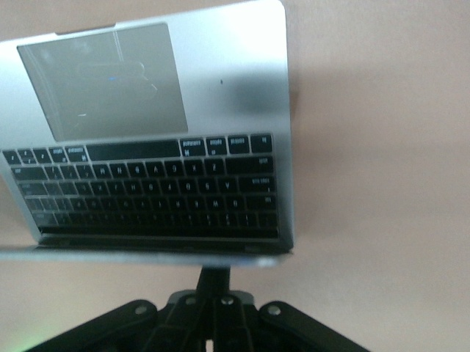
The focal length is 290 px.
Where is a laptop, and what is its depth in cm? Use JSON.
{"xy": [145, 127], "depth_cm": 24.5}
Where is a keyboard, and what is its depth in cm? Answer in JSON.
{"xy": [203, 187], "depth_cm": 26.0}
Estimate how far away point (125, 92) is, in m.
0.234
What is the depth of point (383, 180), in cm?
23.5
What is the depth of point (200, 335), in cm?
11.4
